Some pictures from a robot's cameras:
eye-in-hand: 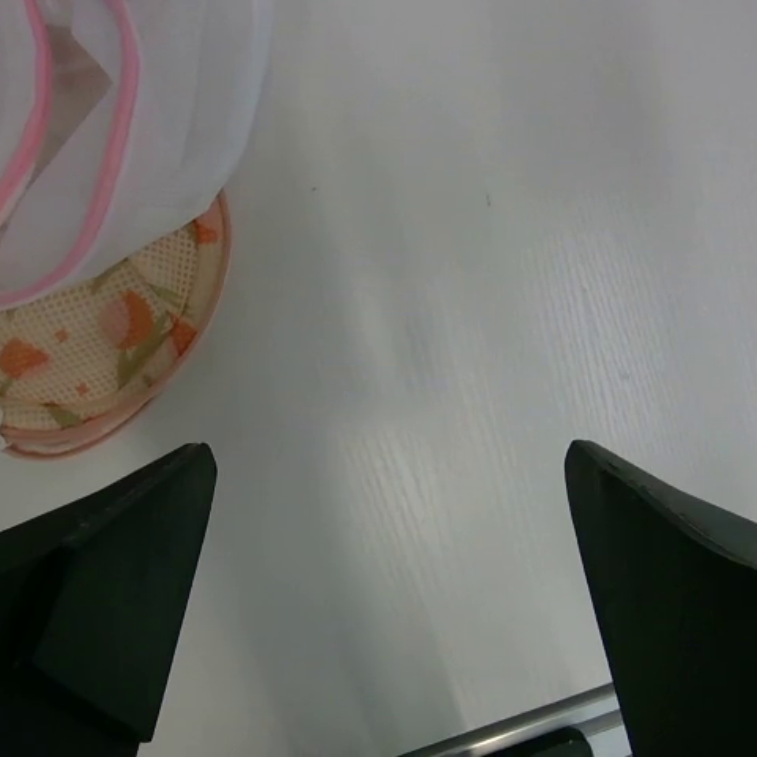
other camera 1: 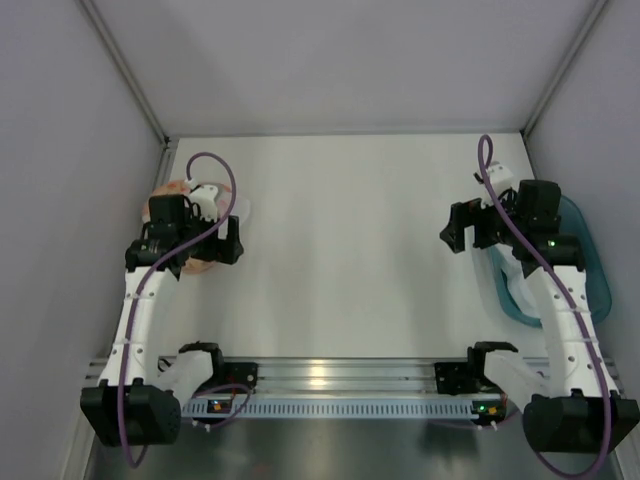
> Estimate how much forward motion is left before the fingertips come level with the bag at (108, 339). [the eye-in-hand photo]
10.9 cm
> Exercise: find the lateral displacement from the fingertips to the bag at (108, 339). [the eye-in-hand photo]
left: 12.7 cm
